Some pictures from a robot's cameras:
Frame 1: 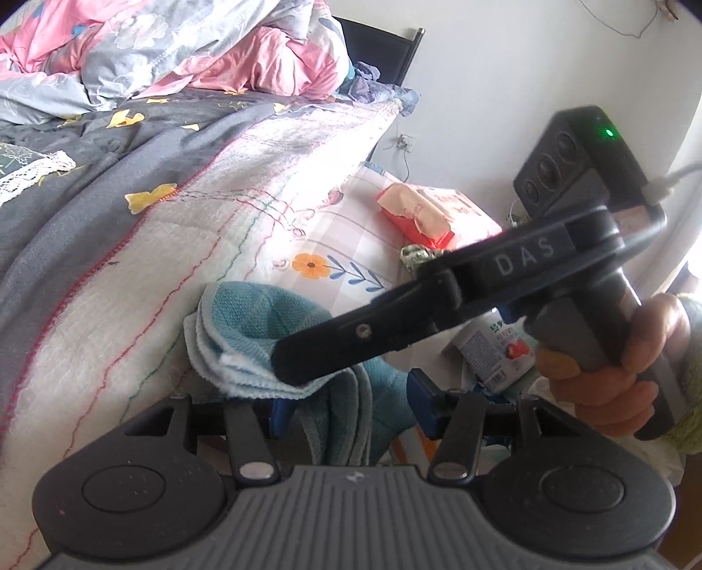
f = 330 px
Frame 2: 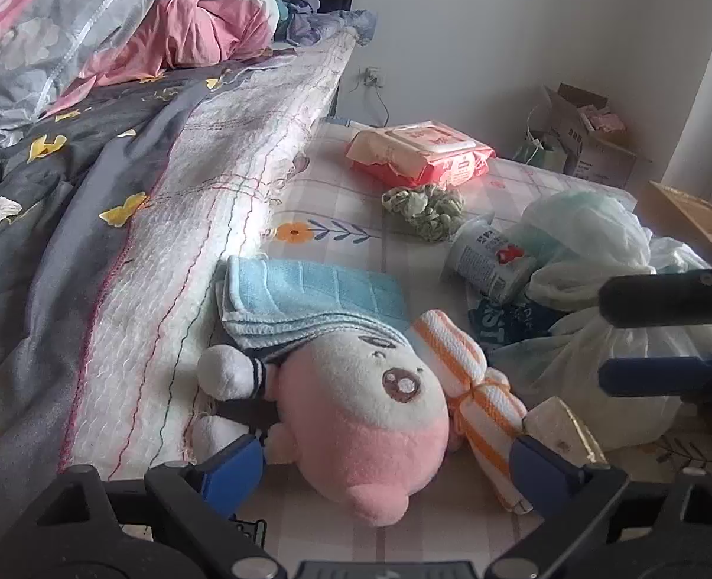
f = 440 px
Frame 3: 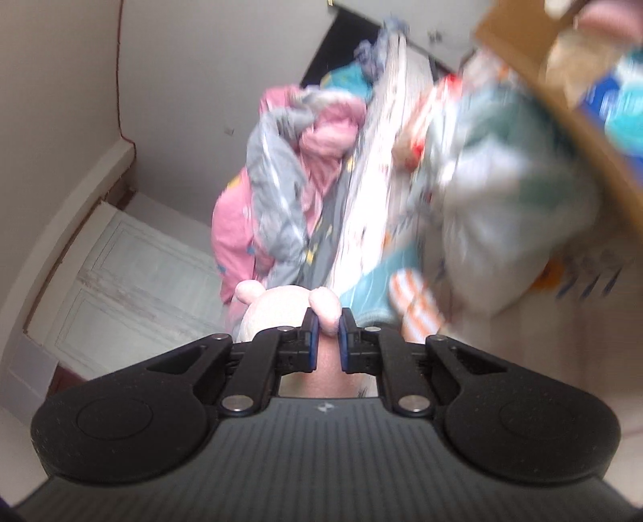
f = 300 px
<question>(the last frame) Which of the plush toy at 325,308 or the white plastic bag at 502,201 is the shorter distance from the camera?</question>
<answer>Looking at the plush toy at 325,308 and the white plastic bag at 502,201, the camera sits closer to the plush toy.</answer>
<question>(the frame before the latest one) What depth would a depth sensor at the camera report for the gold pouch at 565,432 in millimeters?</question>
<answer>In camera coordinates, the gold pouch at 565,432 has a depth of 197 millimeters.</answer>
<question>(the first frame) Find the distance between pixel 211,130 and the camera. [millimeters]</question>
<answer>Pixel 211,130 sits 379 millimeters from the camera.</answer>
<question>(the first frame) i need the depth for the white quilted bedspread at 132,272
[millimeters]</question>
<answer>Measured from the camera, the white quilted bedspread at 132,272 is 136 millimeters away.</answer>
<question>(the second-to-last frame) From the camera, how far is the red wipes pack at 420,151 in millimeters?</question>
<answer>The red wipes pack at 420,151 has a depth from the camera of 488 millimeters.</answer>
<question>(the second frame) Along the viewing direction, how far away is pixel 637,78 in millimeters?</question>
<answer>From where the picture was taken, pixel 637,78 is about 1500 millimeters away.</answer>
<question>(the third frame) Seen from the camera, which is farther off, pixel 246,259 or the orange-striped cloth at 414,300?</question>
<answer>Between the orange-striped cloth at 414,300 and pixel 246,259, the one that lies farther from the camera is pixel 246,259.</answer>
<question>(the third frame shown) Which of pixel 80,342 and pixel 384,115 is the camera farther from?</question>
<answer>Checking pixel 80,342 against pixel 384,115, the farther from the camera turns out to be pixel 80,342.</answer>
